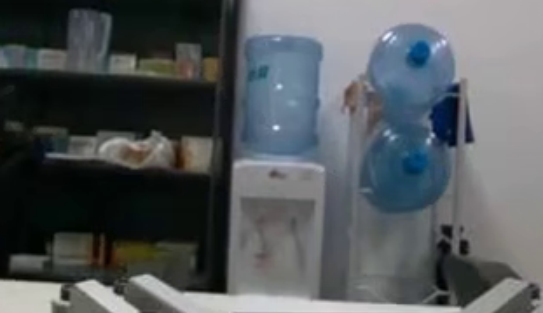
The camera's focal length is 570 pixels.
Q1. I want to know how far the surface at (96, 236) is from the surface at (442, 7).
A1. 5.1 feet

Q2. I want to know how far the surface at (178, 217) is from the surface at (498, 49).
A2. 4.5 feet

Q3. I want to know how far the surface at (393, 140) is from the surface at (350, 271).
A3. 1.7 feet

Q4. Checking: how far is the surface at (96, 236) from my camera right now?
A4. 7.0 feet

